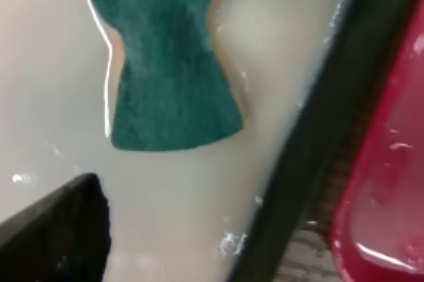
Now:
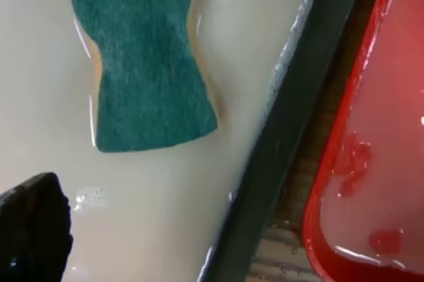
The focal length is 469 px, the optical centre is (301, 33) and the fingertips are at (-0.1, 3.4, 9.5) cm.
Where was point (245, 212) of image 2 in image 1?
[272, 216]
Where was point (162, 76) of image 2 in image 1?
[181, 72]
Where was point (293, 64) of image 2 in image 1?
[330, 60]
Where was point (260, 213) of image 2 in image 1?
[290, 218]
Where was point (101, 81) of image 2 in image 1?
[121, 71]
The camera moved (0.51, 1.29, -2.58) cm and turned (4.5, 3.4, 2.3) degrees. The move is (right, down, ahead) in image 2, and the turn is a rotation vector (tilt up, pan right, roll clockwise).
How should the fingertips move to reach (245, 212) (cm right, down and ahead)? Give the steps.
Same point in image 1: (272, 216)
Lens distortion: small
With the camera's turn undone = (272, 216) rotated by (-4.5, -3.4, -2.3) degrees = (251, 263)
Disparity in y = 263 - 212 = 51 px
Pixels from centre = 263 - 33 = 230 px
Depth = (focal length * move down - pixels from centre * move ahead) / disparity = (469 * 1.29 - 230 * (-2.58)) / 51 = (605.01 - (-593.4)) / 51 = 1198.41 / 51 = 23.5 cm
Right of the camera = (x - centre x) * depth / focal length = (245 - 301) * 23.5 / 469 = -2.8 cm
Down from the camera = (y - centre y) * depth / focal length = (212 - 33) * 23.5 / 469 = 9.0 cm
Offset = (right, down, depth) - fingertips = (-2.8, 9.0, 23.5) - (-0.1, 3.4, 9.5) = (-2.7, 5.6, 14.0) cm
Between the fingers? no
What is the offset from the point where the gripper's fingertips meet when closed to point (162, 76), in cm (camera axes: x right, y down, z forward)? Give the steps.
Same point in image 1: (181, 72)
Lens distortion: small
With the camera's turn undone = (181, 72) rotated by (-4.5, -3.4, -2.3) degrees = (152, 116)
Disparity in y = 116 - 76 = 40 px
Pixels from centre = 116 - 33 = 83 px
Depth = (focal length * move down - pixels from centre * move ahead) / disparity = (469 * 1.29 - 83 * (-2.58)) / 40 = (605.01 - (-214.14)) / 40 = 819.15 / 40 = 20.5 cm
Right of the camera = (x - centre x) * depth / focal length = (162 - 301) * 20.5 / 469 = -6.1 cm
Down from the camera = (y - centre y) * depth / focal length = (76 - 33) * 20.5 / 469 = 1.9 cm
Offset = (right, down, depth) - fingertips = (-6.1, 1.9, 20.5) - (-0.1, 3.4, 9.5) = (-6.0, -1.5, 11.0) cm
Between the fingers? no
